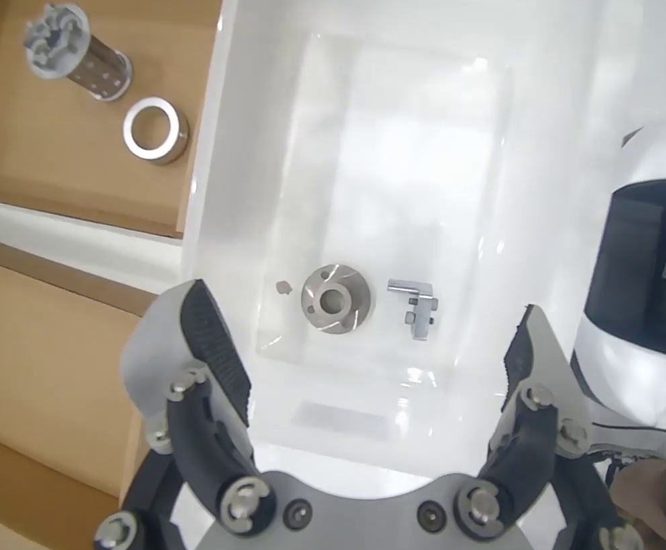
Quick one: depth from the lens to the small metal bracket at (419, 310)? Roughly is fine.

approximately 0.25 m

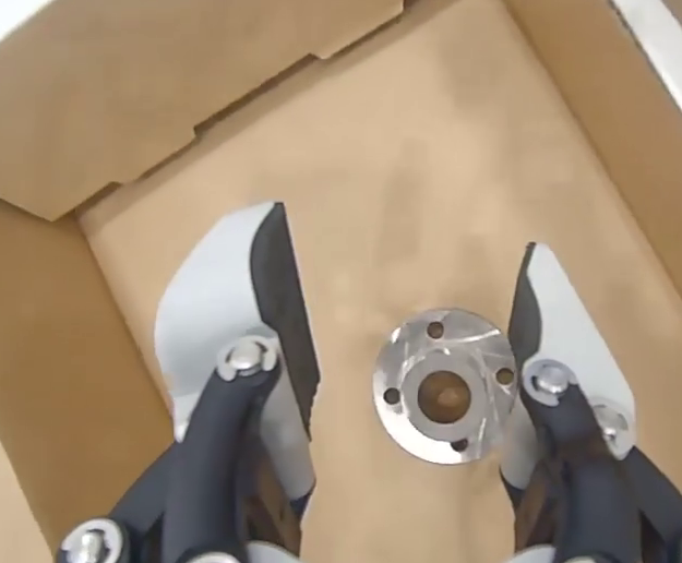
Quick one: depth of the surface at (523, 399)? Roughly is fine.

approximately 0.09 m

